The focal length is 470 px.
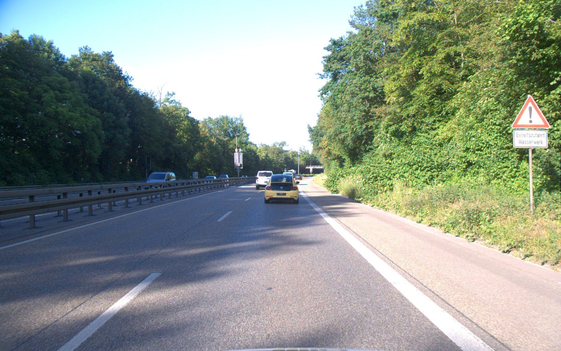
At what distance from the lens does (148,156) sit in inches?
2923

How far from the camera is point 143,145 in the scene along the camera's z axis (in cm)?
6392

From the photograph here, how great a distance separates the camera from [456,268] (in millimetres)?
7883

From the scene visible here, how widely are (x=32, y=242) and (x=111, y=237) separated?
1609 millimetres

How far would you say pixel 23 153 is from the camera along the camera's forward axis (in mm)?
41089

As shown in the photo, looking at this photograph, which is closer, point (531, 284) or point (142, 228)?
point (531, 284)

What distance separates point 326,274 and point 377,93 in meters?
39.9

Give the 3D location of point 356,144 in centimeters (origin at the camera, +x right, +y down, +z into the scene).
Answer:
(781, -300, 5182)

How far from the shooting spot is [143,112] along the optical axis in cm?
6193

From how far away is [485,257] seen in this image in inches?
354

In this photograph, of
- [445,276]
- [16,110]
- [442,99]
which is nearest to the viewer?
[445,276]

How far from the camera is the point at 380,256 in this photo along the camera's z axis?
8848 mm

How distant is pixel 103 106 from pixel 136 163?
73.4 ft

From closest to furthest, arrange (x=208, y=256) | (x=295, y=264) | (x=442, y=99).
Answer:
(x=295, y=264), (x=208, y=256), (x=442, y=99)

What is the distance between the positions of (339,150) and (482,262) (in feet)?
175

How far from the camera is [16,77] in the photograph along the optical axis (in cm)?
4129

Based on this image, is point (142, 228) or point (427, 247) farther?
point (142, 228)

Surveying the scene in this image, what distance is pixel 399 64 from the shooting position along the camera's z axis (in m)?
26.8

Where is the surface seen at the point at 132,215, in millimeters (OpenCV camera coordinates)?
(-5354, 1423, 16556)

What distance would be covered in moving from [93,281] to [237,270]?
84.5 inches

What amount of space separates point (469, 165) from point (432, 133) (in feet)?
20.5

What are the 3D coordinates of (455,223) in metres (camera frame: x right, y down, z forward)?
(4.67, 1.33, 12.97)

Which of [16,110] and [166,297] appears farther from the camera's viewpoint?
[16,110]
